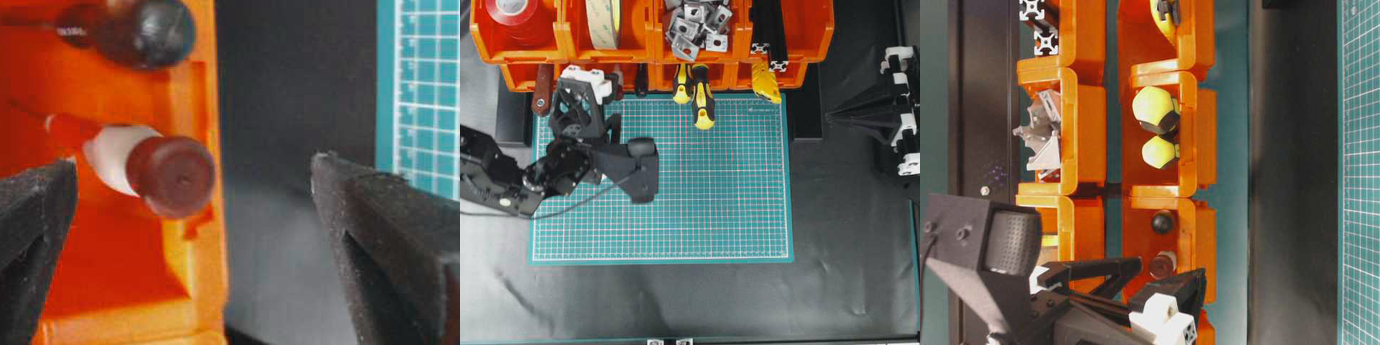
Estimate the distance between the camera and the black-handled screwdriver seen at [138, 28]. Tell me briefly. 15.3cm, roughly.
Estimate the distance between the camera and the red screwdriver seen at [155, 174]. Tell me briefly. 15.5cm, roughly.
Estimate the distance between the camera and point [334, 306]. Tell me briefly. 37.4cm, roughly.
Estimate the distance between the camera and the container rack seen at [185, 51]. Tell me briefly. 15.7cm, roughly.
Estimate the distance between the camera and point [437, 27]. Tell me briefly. 30.0cm, roughly.
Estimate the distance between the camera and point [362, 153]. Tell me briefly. 34.3cm, roughly.
